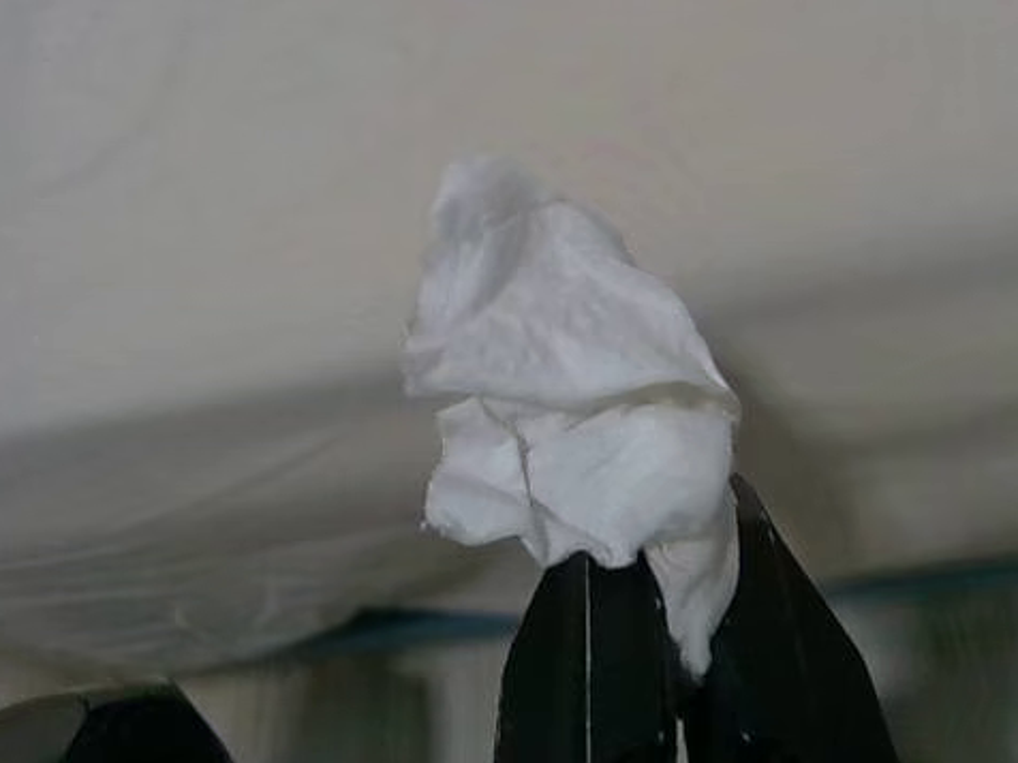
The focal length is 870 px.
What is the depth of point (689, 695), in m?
0.075
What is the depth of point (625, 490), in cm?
7.7
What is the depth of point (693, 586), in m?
0.076
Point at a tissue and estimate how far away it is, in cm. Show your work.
Position in the image: (589, 424)
Edge pixels: (513, 535), (654, 279)
Span in pixels = √((654 - 513)² + (535 - 279)²) = 292 px
True span ≈ 2.9 cm
Depth = focal length × true span / span in pixels = 870 × 2.9 / 292 = 8.6 cm
